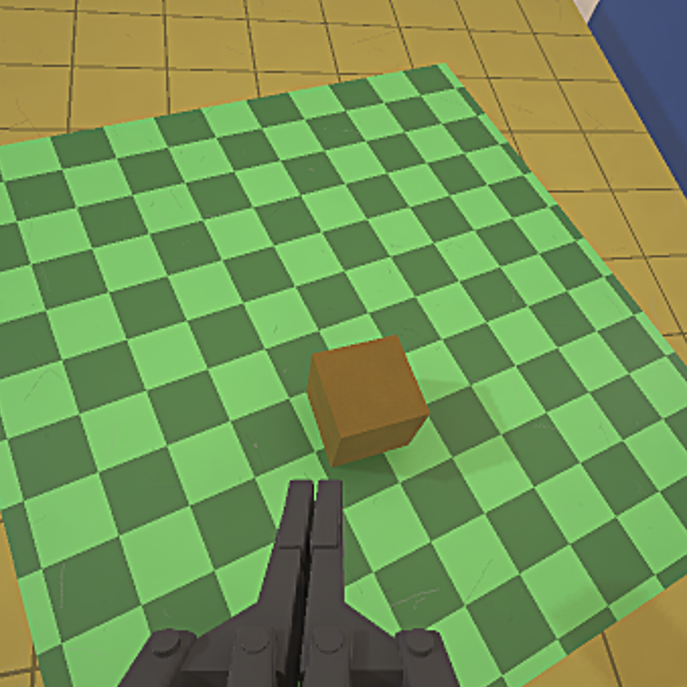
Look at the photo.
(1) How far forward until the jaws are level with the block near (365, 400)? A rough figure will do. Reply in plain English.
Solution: Along the tool axis, the block near (365, 400) sits beyond the tool tip by 0.07 m.
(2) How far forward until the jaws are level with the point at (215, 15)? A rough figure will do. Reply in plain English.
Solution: Along the tool axis, the point at (215, 15) sits beyond the tool tip by 0.32 m.
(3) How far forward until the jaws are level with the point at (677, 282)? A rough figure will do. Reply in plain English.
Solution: Along the tool axis, the point at (677, 282) sits beyond the tool tip by 0.20 m.
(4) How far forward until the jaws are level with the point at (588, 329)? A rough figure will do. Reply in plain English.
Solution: Along the tool axis, the point at (588, 329) sits beyond the tool tip by 0.16 m.
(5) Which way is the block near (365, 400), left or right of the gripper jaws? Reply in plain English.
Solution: From the hand's current position, the block near (365, 400) is to the right.
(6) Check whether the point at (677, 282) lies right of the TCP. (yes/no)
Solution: Yes.
